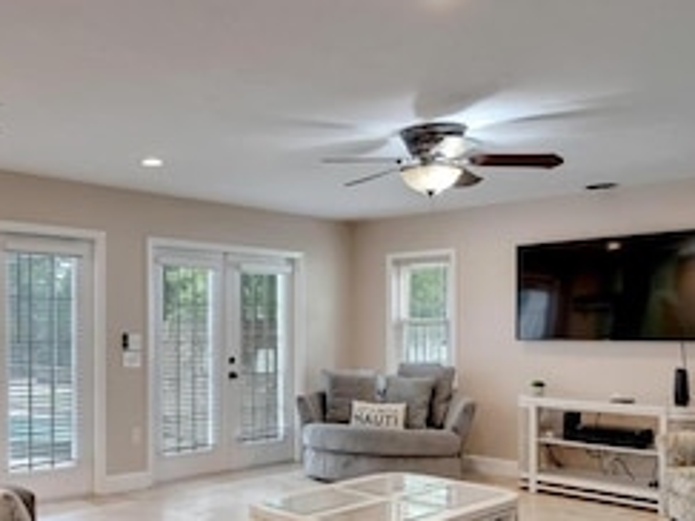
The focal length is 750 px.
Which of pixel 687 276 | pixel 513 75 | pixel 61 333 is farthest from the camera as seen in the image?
pixel 687 276

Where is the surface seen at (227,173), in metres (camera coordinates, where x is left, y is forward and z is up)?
(0.89, 5.34, 0.60)

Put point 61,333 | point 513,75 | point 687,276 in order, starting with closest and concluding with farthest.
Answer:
point 513,75
point 61,333
point 687,276

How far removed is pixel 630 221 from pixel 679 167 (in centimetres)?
77

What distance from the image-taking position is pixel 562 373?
6.76 m

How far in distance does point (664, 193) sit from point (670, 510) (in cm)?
250

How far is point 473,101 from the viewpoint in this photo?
155 inches

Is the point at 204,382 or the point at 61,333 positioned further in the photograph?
the point at 204,382

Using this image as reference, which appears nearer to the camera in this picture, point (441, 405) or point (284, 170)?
point (284, 170)

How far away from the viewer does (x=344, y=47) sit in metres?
3.09

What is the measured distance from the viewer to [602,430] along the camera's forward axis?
6.29m

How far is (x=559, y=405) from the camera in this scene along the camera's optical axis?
6276 millimetres

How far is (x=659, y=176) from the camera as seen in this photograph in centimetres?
614

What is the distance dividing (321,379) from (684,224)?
3198mm

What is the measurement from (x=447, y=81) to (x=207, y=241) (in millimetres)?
3320

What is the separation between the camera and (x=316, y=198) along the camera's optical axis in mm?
6556

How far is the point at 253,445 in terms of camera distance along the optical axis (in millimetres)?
6840

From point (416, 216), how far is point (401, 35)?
183 inches

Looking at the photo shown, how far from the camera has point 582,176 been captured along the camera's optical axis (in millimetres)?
6006

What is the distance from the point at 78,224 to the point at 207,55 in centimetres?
276

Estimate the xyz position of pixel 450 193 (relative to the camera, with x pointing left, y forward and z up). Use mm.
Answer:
(-757, 6720, 520)

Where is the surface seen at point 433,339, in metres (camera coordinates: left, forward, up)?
(-0.73, 7.59, -0.79)

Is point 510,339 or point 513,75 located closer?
point 513,75
